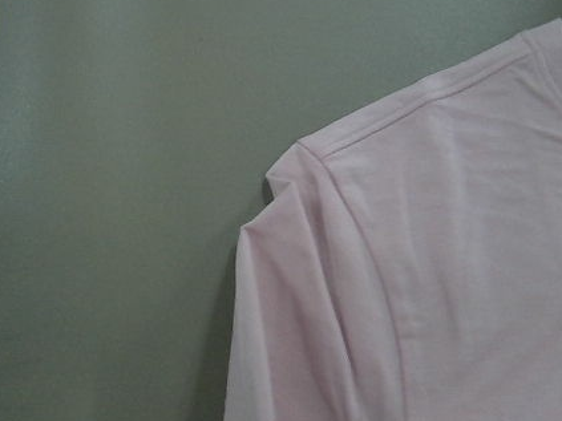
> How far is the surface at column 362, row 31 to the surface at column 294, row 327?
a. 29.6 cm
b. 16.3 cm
b.
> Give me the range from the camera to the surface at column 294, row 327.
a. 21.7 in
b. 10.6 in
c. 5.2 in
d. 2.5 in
b.
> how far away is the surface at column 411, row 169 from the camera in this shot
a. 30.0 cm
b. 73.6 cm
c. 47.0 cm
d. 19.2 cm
a.
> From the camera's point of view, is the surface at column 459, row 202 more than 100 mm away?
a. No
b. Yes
b.
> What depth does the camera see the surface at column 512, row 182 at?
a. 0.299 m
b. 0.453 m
a.
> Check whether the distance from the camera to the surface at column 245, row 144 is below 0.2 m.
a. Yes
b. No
b.
